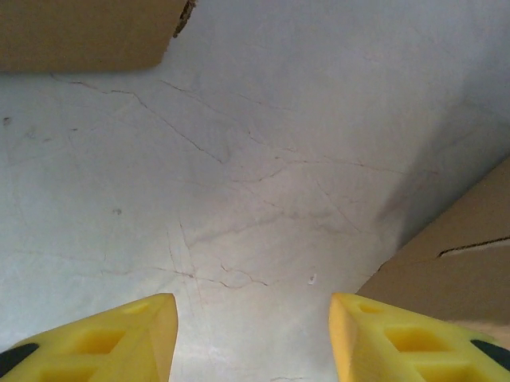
[request] I need the distance between the fingertips and the cardboard at <46, 35>. Use a full sentence.
[reply] The gap between the jaw tips and the cardboard at <46, 35> is about 11.9 centimetres.
